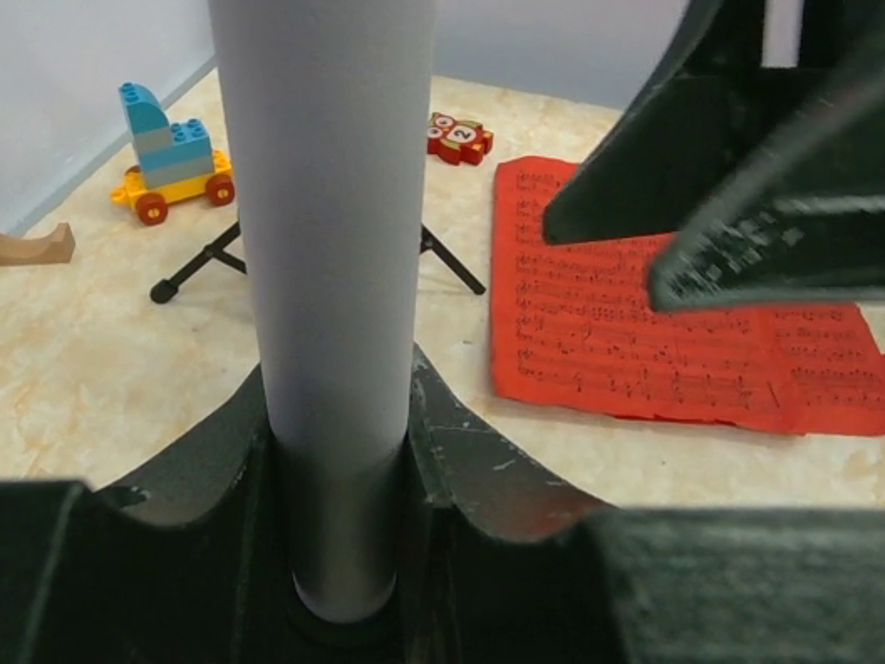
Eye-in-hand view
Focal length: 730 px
How far ahead along the tool axis is the small black tripod located at column 212, row 252 from the TCP? (in cm) Answer: 29
For alignment with the small black tripod located at column 212, row 252, what lateral step should the arm take? (in cm) Answer: left: 10
